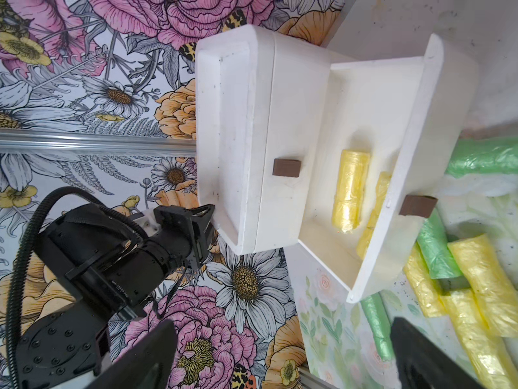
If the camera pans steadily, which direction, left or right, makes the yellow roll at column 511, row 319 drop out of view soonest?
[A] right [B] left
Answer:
[B] left
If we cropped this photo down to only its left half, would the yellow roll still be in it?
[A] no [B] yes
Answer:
[A] no
